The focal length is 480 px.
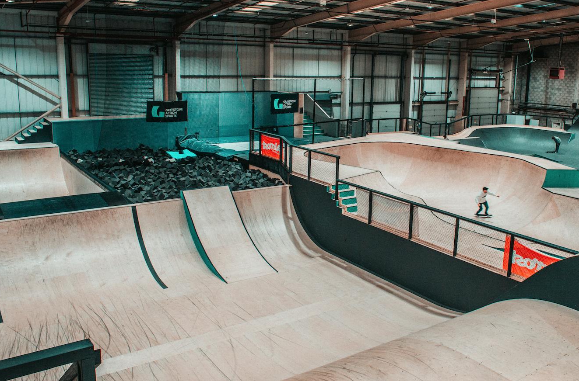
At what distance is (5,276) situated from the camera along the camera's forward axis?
27.6 ft

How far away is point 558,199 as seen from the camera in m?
10.0

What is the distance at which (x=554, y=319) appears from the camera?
469cm

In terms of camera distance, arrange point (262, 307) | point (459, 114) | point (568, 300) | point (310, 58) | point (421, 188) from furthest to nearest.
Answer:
point (459, 114)
point (310, 58)
point (421, 188)
point (262, 307)
point (568, 300)

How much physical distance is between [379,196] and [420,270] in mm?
1661

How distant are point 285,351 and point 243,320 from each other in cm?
108

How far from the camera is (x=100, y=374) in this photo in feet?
20.5

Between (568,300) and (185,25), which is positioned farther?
(185,25)

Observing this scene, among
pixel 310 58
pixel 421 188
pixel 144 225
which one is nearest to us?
pixel 144 225

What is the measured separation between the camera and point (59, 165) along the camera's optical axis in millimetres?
14579

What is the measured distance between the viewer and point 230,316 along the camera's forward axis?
25.4 feet

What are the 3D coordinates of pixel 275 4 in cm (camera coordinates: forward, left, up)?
(1897, 51, 739)

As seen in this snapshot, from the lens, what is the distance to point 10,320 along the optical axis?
295 inches

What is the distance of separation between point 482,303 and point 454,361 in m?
3.35

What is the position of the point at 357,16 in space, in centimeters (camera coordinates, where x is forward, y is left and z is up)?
(2223, -322, 820)

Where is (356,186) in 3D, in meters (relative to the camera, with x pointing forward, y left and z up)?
(9.49, -1.33, 0.08)

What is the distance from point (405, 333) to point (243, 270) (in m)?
3.45

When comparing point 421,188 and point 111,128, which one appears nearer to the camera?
point 421,188

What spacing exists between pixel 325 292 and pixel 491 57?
30.0m

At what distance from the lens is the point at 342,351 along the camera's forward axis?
6708mm

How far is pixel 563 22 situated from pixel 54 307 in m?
27.1

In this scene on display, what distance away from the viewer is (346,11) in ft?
62.6

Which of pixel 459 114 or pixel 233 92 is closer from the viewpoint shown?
pixel 233 92
